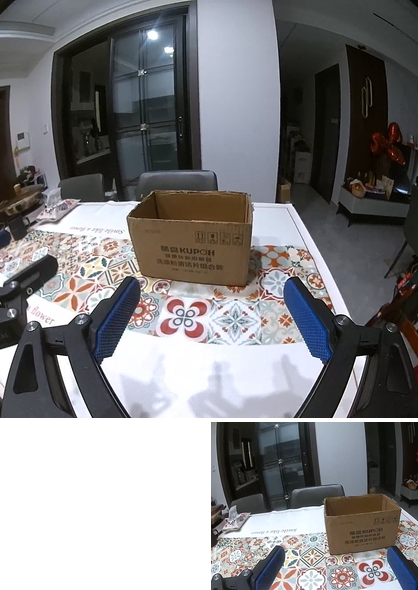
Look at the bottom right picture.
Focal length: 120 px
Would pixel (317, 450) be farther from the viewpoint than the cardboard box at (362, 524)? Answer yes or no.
Yes

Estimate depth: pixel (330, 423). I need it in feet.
4.0 ft

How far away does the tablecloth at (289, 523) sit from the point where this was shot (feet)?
2.2 ft

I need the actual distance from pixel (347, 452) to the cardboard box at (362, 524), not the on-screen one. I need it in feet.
4.2 ft

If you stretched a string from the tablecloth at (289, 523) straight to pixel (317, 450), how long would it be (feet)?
3.5 ft

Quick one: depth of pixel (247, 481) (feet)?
9.4 ft

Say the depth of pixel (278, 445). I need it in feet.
4.8 ft

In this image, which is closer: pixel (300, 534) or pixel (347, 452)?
Pixel (300, 534)

